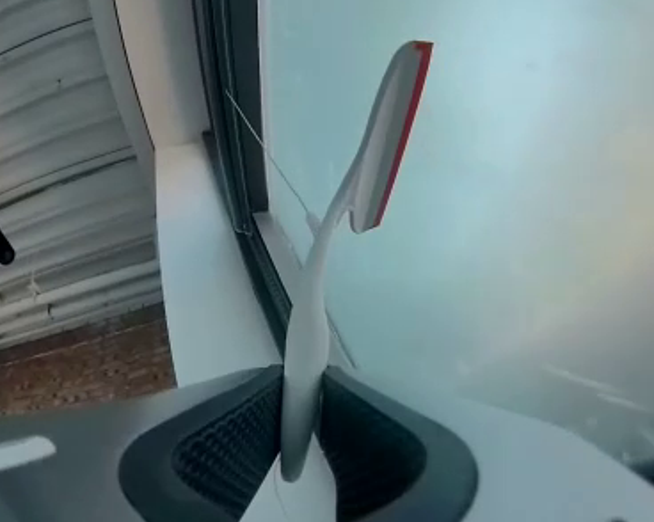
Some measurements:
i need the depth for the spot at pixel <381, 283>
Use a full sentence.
Measured from the camera, the spot at pixel <381, 283> is 31.9 cm away.
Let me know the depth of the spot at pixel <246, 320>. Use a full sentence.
From the viewpoint of this photo, the spot at pixel <246, 320> is 63.4 cm away.
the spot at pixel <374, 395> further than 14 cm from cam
No.
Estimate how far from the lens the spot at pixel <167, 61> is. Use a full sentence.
Relative to the camera, the spot at pixel <167, 61> sits at a depth of 77.9 cm.
